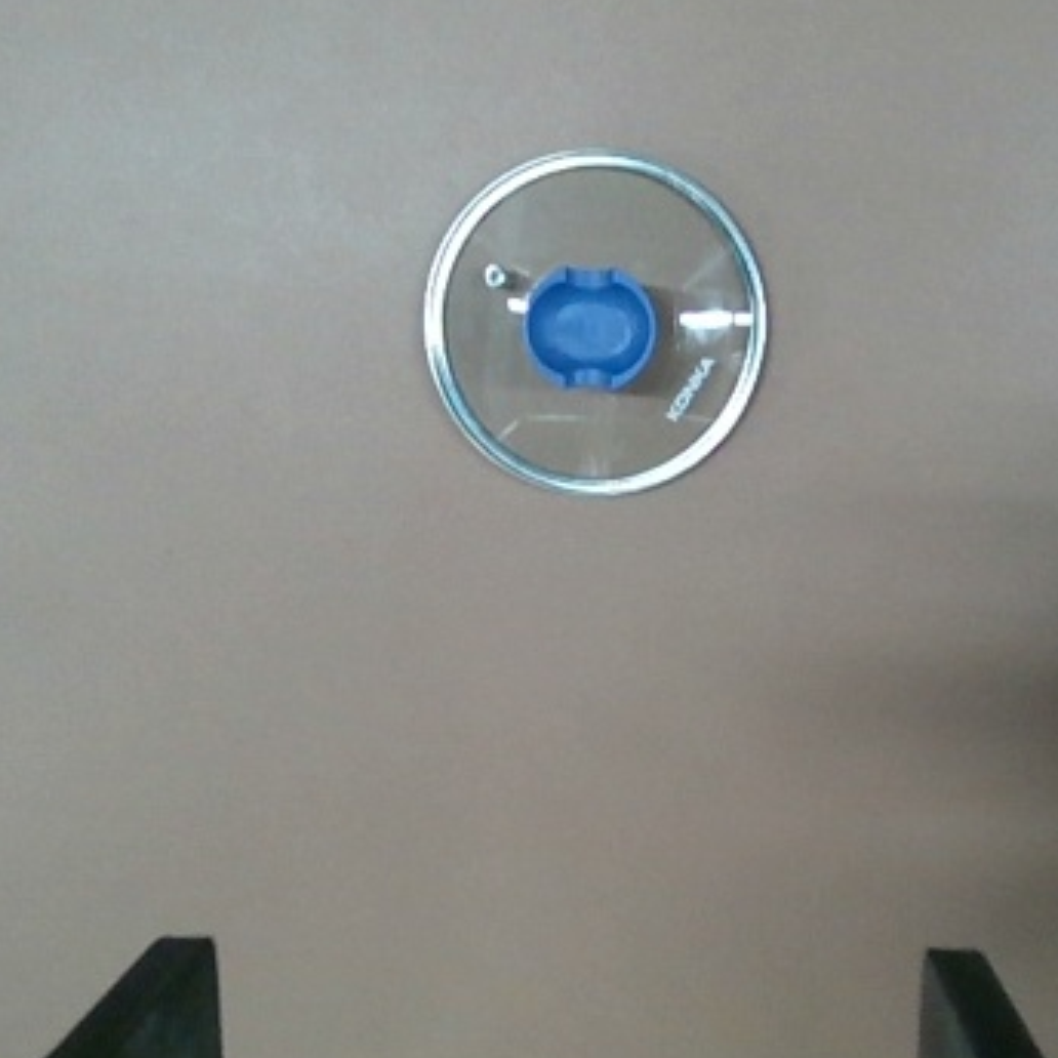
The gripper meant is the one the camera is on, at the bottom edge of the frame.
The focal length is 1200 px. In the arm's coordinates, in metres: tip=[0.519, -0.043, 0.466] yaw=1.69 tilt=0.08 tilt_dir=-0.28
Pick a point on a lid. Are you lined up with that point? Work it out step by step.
Lid: at (592, 324)
Spot straight below the gripper: (656, 538)
Offset right in the image ≈ -0.026 m
Offset up in the image ≈ 0.109 m
Image right, in the arm's axes = (cos(yaw), sin(yaw)) = (cos(1.69), sin(1.69)) = (-0.119, 0.993)
Image up, in the arm's axes = (-sin(yaw), cos(yaw)) = (-0.993, -0.119)
Move = offset right * image right + offset up * image up = -0.026 * (-0.119, 0.993) + 0.109 * (-0.993, -0.119) = (-0.105, -0.039) m
Target = tip + move = (0.519, -0.043) + (-0.105, -0.039) = (0.414, -0.082) m
Distance to move = sqrt((-0.105)^2 + (-0.039)^2) = 0.112 m
Lined up (within 0.02 m)? 0.112 >= 0.02, so no
